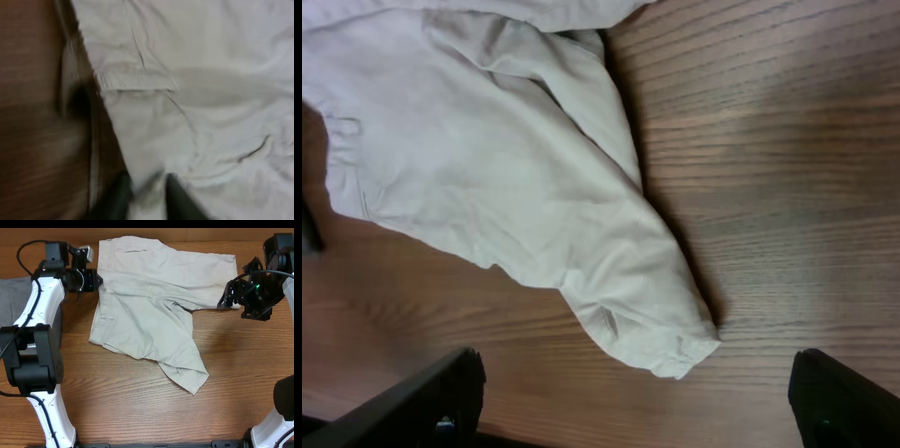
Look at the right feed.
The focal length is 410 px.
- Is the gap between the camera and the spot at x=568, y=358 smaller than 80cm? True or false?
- true
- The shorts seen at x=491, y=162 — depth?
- Maybe 33.2cm.
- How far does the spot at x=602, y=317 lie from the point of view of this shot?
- Its depth is about 34.8cm.
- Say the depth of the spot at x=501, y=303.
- The depth is 43.7cm.
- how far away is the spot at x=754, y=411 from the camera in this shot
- I'd estimate 34.6cm.
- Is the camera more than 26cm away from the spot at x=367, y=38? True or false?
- true
